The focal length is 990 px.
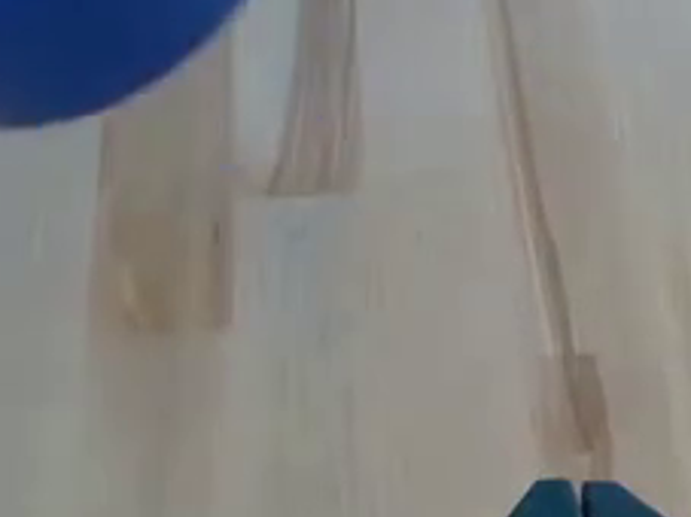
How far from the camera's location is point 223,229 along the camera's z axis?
1.080 ft

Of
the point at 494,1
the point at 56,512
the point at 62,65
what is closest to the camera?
the point at 62,65

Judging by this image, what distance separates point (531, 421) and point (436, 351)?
0.036 meters

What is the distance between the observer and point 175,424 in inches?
11.57

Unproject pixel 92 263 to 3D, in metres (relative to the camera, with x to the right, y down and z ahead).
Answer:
(-0.076, 0.002, 0.325)

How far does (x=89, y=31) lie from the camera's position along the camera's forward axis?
209 mm

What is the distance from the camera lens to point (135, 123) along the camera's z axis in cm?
35.4

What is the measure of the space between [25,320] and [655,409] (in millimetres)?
191

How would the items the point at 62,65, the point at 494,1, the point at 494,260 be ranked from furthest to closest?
the point at 494,1, the point at 494,260, the point at 62,65

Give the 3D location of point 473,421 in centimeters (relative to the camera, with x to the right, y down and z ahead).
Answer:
(3.8, 4.8, 28.9)

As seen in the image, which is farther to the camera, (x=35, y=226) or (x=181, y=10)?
(x=35, y=226)

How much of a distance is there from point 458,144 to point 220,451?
13.2cm

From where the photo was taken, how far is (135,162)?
34.5 cm

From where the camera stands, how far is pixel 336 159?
0.342 m

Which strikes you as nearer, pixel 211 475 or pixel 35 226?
pixel 211 475

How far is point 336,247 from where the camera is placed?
1.062 feet

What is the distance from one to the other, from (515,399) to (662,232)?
0.080 m

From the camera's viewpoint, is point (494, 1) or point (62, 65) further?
point (494, 1)

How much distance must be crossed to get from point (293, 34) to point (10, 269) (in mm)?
128

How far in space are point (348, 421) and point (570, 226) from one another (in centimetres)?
9.9

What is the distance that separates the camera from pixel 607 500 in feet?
0.314

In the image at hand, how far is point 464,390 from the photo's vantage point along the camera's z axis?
11.61 inches

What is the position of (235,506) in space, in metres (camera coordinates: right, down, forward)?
(-0.030, 0.069, 0.280)
